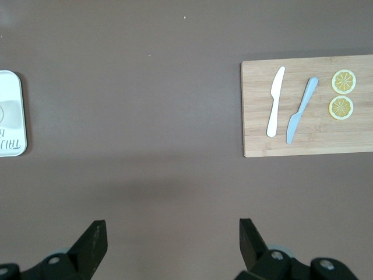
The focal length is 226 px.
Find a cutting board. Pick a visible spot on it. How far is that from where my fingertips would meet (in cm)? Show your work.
Where the fingertips would meet: pixel (173, 223), depth ≈ 16.4 cm
Cutting board: pixel (308, 140), depth ≈ 56.5 cm
Ahead = object depth − fingertip depth = 56.5 − 16.4 = 40.1 cm
Right of the fingertips ≈ 31.5 cm
Down from the fingertips ≈ -6.1 cm
Total distance = √(ahead² + right² + down²) = √(40.1² + 31.5² + (-6.1)²) = 51.4 cm
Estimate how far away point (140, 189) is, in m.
0.594
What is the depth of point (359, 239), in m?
0.592
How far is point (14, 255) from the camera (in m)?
0.613
